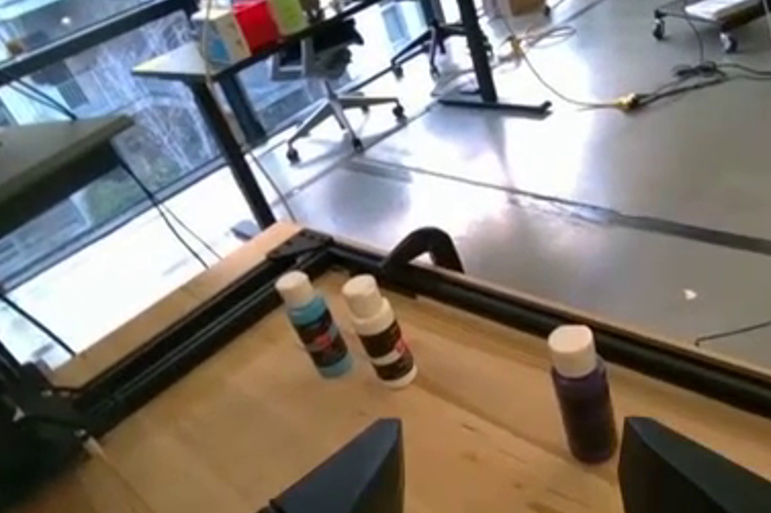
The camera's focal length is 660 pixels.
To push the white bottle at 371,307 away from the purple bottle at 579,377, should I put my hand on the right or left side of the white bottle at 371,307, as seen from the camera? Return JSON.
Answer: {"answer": "right"}
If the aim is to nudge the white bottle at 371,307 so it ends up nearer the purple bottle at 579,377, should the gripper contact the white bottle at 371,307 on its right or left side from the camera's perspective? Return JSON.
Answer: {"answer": "left"}
